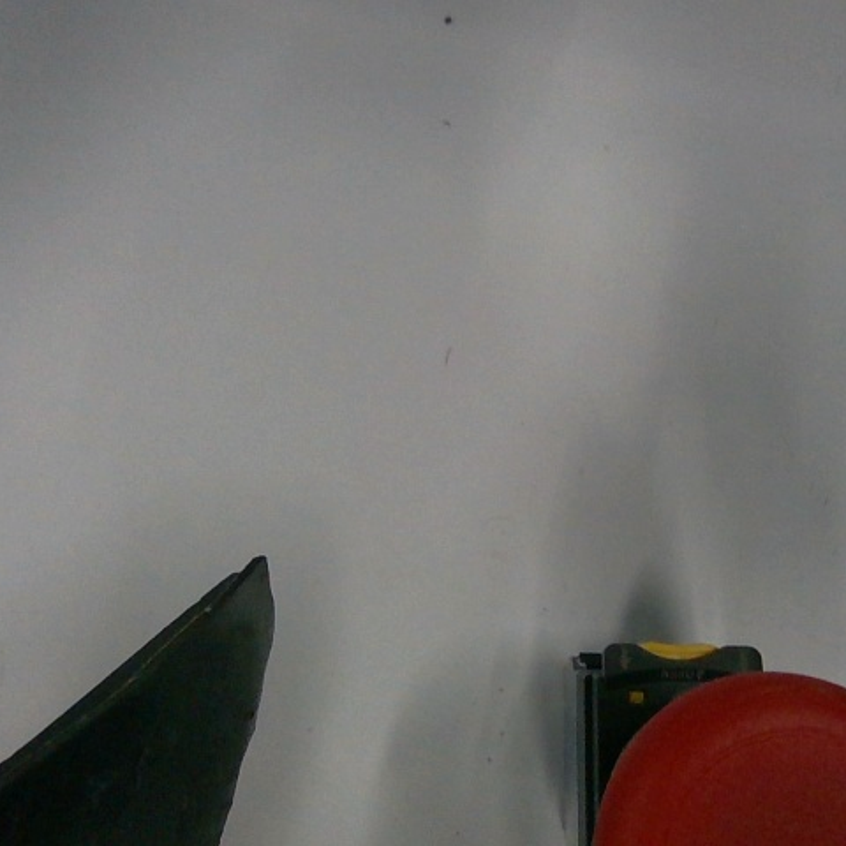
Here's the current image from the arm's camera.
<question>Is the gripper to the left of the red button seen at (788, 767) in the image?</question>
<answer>yes</answer>
